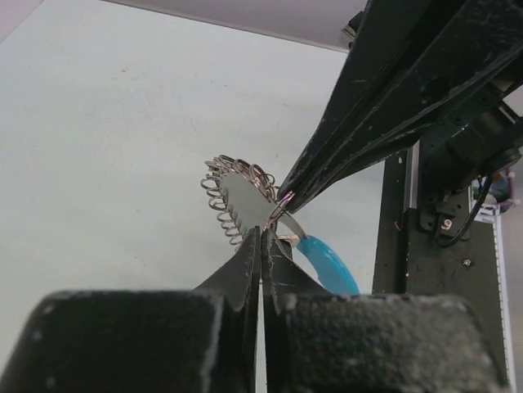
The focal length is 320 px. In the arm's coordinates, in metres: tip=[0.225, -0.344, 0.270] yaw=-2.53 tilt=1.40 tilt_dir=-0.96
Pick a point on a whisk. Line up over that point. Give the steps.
Whisk: at (235, 190)
Where the gripper would land: (256, 323)
Error right in the image ≈ -0.014 m
Error up in the image ≈ 0.041 m
Image right, in the arm's axes = (cos(yaw), sin(yaw)) = (cos(-2.53), sin(-2.53)) = (-0.819, -0.574)
Image up, in the arm's axes = (-sin(yaw), cos(yaw)) = (0.574, -0.819)
Move = error right · image right + error up · image up = -0.014 · (-0.819, -0.574) + 0.041 · (0.574, -0.819) = (0.035, -0.026) m
Target = tip + move = (0.225, -0.344) + (0.035, -0.026) = (0.260, -0.370) m
Length of the move = √(0.035² + (-0.026)²) = 0.044 m
Lined up already (within 0.02 m)? 0.044 ≥ 0.02, so no
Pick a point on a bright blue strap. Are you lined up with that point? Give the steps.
Bright blue strap: at (327, 263)
Where the gripper would land: (256, 323)
Error right in the image ≈ 0.037 m
Error up in the image ≈ -0.004 m
Image right, in the arm's axes = (cos(yaw), sin(yaw)) = (cos(-2.53), sin(-2.53)) = (-0.819, -0.574)
Image up, in the arm's axes = (-sin(yaw), cos(yaw)) = (0.574, -0.819)
Move = error right · image right + error up · image up = 0.037 · (-0.819, -0.574) + (-0.004) · (0.574, -0.819) = (-0.033, -0.018) m
Target = tip + move = (0.225, -0.344) + (-0.033, -0.018) = (0.192, -0.362) m
Length of the move = √((-0.033)² + (-0.018)²) = 0.038 m
Lined up (within 0.02 m)? 0.038 ≥ 0.02, so no
